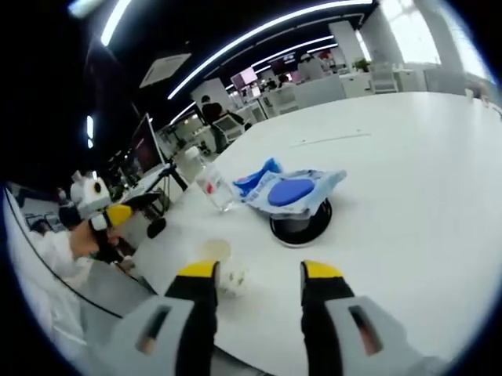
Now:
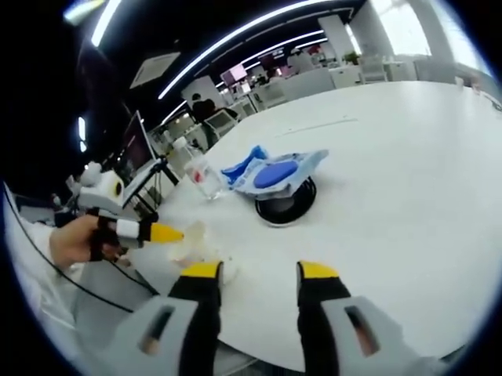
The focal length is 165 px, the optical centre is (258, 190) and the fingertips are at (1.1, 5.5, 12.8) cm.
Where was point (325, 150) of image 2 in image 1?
[343, 172]
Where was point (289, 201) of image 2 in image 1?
[305, 222]
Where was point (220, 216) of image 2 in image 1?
[233, 230]
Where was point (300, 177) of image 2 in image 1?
[318, 199]
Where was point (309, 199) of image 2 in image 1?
[325, 220]
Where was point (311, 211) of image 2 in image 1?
[326, 233]
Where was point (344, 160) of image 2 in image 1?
[358, 177]
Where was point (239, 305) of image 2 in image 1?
[249, 319]
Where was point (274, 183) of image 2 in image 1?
[290, 203]
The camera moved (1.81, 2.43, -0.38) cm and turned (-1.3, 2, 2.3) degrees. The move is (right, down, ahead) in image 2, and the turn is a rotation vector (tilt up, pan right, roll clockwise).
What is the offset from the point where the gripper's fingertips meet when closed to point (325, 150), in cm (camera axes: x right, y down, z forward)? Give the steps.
In image 1: (343, 172)
Lens distortion: too large to triangulate
Depth ≈ 24.8 cm
Right of the camera ≈ 11.1 cm
Down from the camera ≈ -6.5 cm
Offset = (right, down, depth) - fingertips = (11.1, -6.5, 24.8) - (1.1, 5.5, 12.8) = (10.0, -12.0, 12.0) cm
Between the fingers? no
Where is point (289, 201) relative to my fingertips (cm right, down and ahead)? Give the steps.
In image 1: (305, 222)
Lens distortion: small
Without the rotation = (305, 222) rotated by (1.3, -2, -2.3) degrees = (300, 216)
Disparity in y = 216 - 201 = 15 px
Pixels from centre = 216 - 190 = 26 px
Depth = (focal length × move down - pixels from centre × move ahead) / disparity = (165 × 2.43 - 26 × (-0.38)) / 15 = (400.95 - (-9.88)) / 15 = 410.83 / 15 = 27.4 cm
Right of the camera = (x - centre x) × depth / focal length = (289 - 258) × 27.4 / 165 = 5.1 cm
Down from the camera = (y - centre y) × depth / focal length = (201 - 190) × 27.4 / 165 = 1.8 cm
Offset = (right, down, depth) - fingertips = (5.1, 1.8, 27.4) - (1.1, 5.5, 12.8) = (4.0, -3.7, 14.6) cm
Between the fingers? no
